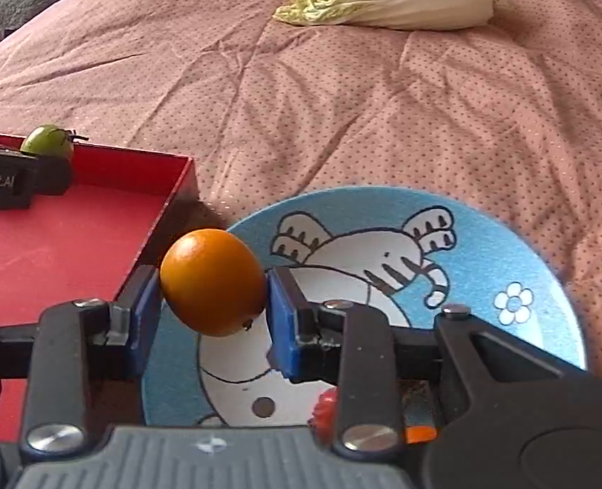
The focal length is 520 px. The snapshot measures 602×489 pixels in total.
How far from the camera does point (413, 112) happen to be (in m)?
0.366

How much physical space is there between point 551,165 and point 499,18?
0.205 m

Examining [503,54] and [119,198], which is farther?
[503,54]

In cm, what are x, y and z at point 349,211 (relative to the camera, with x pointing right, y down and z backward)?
(2.7, -1.8, -29.4)

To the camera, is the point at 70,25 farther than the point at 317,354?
Yes

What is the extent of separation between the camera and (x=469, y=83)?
382 mm

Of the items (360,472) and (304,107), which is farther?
(304,107)

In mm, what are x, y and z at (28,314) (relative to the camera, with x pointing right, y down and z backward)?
(-148, 44, -267)

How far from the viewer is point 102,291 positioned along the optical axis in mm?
280

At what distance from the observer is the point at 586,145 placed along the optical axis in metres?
0.332

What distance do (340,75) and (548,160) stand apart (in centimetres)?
17.5

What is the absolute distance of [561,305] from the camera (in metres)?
0.236

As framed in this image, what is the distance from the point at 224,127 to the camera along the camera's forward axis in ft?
1.223

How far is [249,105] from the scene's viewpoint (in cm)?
38.8

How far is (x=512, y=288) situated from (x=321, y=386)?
10.8 centimetres

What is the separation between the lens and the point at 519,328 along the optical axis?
25.2 cm

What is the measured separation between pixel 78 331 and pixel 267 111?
32.1 centimetres

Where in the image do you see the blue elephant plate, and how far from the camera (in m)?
[536, 279], 0.252 m
